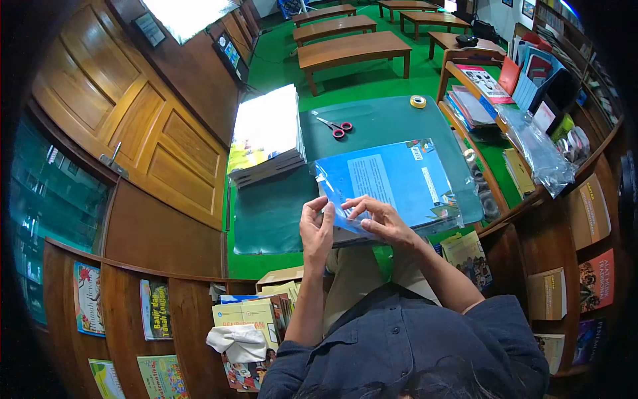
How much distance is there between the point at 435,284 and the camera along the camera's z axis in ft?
1.06

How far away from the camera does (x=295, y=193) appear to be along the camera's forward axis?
48.8 centimetres

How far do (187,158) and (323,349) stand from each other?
1300mm

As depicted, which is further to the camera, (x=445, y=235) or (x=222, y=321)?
(x=445, y=235)

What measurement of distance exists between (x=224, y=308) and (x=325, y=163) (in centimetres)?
51.6

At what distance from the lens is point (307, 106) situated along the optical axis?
57.01 inches

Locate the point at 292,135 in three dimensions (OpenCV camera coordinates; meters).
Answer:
(-0.071, -0.163, 0.476)

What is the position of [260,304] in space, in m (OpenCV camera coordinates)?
(-0.176, 0.295, 0.515)

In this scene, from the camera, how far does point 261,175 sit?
1.641ft

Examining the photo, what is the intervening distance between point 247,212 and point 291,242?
0.15 meters

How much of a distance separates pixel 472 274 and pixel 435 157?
691mm

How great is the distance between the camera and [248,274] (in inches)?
50.28

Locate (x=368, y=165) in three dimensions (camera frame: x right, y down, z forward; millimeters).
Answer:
(106, -84, 454)

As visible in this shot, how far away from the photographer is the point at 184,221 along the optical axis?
96.3 cm

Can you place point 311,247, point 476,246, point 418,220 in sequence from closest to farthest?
1. point 311,247
2. point 418,220
3. point 476,246

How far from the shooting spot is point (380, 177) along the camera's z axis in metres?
0.44

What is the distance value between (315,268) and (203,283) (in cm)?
71.3

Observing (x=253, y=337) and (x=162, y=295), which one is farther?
(x=162, y=295)

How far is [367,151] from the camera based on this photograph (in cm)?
46.8

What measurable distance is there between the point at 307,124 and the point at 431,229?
0.43 metres

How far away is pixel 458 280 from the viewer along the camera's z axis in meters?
0.30

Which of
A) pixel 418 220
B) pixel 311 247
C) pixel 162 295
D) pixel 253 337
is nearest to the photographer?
pixel 311 247
